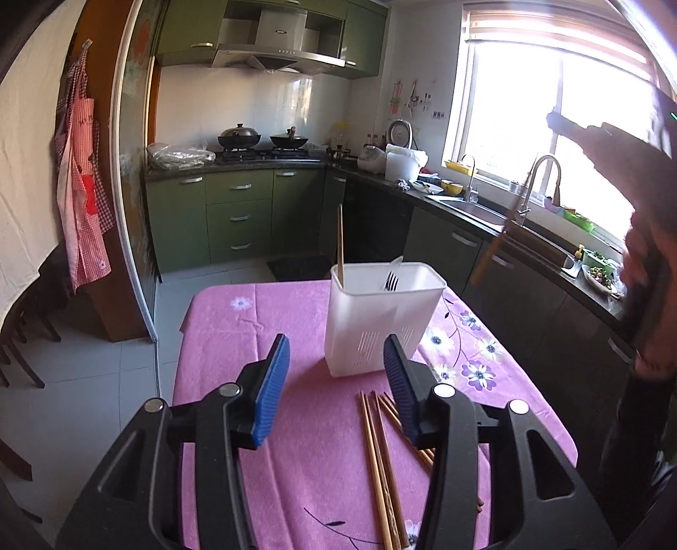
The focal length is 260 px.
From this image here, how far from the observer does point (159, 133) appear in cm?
143.9

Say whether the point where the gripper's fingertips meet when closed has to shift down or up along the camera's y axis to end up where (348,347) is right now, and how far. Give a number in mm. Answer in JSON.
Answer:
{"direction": "down", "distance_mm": 55}

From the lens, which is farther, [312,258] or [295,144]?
[312,258]

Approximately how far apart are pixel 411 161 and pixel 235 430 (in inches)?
60.03

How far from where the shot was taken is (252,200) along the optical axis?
1.66m

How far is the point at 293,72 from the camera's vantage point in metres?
1.71

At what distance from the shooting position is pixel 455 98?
1323mm

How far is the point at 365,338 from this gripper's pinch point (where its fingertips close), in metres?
0.20

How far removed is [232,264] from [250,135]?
0.96 meters

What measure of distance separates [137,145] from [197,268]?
0.98 metres

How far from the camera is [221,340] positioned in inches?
15.33

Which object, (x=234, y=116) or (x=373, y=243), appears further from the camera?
(x=234, y=116)

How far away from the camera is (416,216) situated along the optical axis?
118.7cm

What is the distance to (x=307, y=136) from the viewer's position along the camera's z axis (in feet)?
6.94

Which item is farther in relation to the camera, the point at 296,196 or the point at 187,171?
the point at 296,196

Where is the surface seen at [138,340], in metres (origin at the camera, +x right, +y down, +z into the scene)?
(-1.114, 0.354, 1.128)

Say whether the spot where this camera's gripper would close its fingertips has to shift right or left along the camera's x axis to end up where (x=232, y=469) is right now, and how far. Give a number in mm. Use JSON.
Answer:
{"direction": "left", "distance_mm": 25}

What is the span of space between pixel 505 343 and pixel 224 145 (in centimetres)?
203.8

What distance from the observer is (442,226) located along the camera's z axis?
106.2 centimetres

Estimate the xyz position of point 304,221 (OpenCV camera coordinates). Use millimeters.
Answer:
(-236, -433, 1966)

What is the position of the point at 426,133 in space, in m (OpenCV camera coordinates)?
(0.657, -1.044, 1.597)

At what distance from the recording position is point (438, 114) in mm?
1466

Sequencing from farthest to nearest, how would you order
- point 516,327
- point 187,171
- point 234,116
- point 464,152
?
point 234,116
point 464,152
point 187,171
point 516,327

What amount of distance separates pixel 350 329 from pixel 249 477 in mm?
218

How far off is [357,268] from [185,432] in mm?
282

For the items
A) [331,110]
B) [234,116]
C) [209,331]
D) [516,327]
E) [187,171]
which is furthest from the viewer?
[331,110]

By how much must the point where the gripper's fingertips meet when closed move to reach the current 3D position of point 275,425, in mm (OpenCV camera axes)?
(-76, 151, 153)
